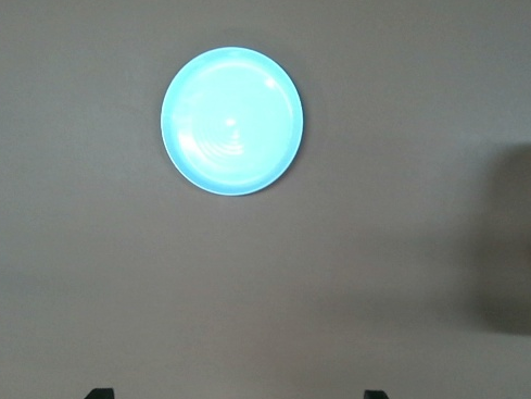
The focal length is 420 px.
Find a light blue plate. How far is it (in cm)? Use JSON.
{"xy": [231, 116], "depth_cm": 55.1}
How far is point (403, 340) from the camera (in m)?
0.592
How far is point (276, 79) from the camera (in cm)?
53.6
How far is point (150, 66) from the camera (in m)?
0.555
